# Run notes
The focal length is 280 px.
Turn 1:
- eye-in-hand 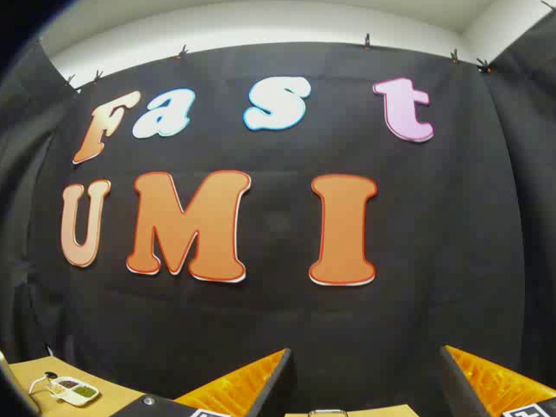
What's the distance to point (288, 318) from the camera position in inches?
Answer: Maybe 24.8 in.
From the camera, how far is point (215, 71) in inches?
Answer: 33.1 in.
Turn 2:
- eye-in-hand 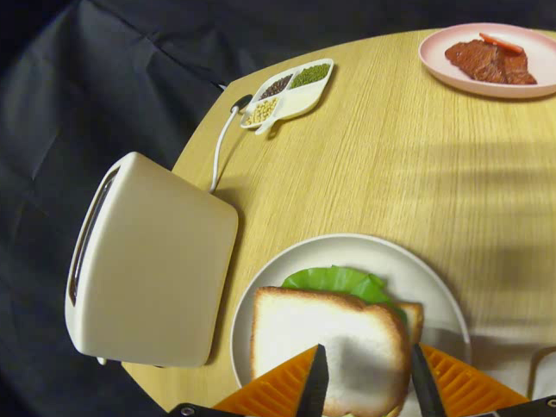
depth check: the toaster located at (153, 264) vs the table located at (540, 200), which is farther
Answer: The farther one is the toaster.
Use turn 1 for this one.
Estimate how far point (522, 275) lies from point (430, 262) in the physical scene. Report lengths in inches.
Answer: Straight line: 10.2 in.
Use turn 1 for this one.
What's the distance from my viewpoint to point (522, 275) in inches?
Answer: It's roughly 19.4 in from the lens.
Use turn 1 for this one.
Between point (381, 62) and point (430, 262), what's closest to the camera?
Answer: Point (430, 262) is nearer the lens.
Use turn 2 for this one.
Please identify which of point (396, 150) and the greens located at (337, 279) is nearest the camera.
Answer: the greens located at (337, 279)
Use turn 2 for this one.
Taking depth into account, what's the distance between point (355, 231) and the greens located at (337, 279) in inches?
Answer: Roughly 2.5 in.
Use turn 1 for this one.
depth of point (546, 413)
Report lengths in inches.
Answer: It's roughly 1.2 in from the lens.
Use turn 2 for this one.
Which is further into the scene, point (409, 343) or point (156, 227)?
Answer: Point (156, 227) is the more distant one.
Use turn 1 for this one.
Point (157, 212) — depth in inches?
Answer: 28.7 in from the camera.
